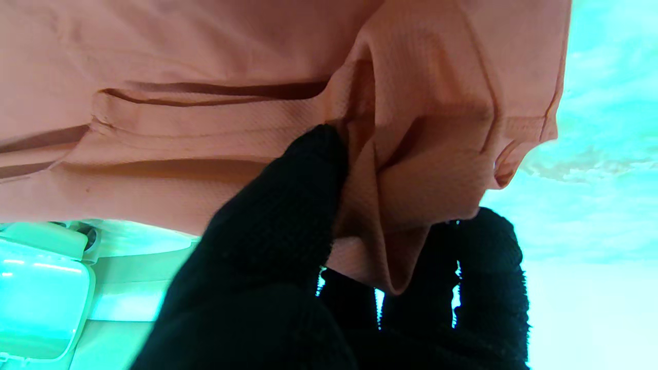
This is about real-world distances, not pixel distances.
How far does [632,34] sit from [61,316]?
0.90m

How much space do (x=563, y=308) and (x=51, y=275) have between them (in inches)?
37.87

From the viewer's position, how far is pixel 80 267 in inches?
22.77

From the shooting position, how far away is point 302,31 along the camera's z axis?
111 mm

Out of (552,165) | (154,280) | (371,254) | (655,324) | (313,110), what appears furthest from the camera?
(154,280)

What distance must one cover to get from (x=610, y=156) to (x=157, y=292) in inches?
28.48

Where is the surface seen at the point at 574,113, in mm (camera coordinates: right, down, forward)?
(136, -43, 157)

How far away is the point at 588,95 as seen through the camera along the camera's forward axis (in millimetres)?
144

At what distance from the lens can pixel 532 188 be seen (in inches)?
9.33

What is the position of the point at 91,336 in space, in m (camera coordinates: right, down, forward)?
(-0.511, 0.310, 0.584)

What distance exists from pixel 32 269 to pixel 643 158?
976 millimetres

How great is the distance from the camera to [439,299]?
0.11 metres

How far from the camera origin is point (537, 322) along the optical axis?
1.348 ft

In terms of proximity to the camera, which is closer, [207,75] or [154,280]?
[207,75]

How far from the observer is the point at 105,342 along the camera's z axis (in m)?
0.57

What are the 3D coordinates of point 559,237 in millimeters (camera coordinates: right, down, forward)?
(265, 56, 327)

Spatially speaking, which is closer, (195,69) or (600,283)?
(195,69)

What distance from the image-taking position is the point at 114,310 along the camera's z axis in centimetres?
60.0

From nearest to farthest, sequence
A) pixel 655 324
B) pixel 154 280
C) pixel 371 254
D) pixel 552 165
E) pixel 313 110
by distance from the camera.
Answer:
pixel 371 254, pixel 313 110, pixel 552 165, pixel 655 324, pixel 154 280

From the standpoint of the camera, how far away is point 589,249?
0.35 m

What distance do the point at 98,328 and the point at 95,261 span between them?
14.2 centimetres

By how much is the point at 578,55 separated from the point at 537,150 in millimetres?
81
